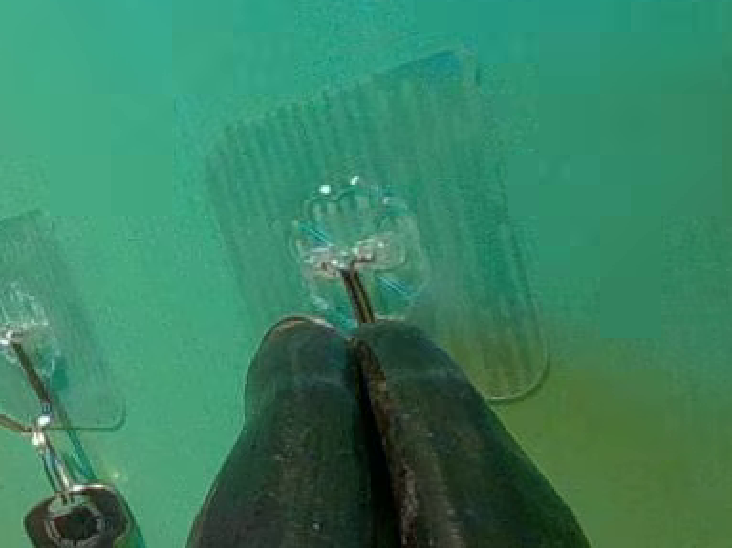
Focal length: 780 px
1. Quick one: depth of the spot at pixel [719, 533]? (in meters) Format: JSON
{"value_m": 0.114}
2. Quick one: depth of the spot at pixel [167, 119]? (in meters) Format: JSON
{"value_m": 0.136}
3. Quick one: depth of the spot at pixel [643, 149]? (in meters) Format: JSON
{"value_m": 0.101}
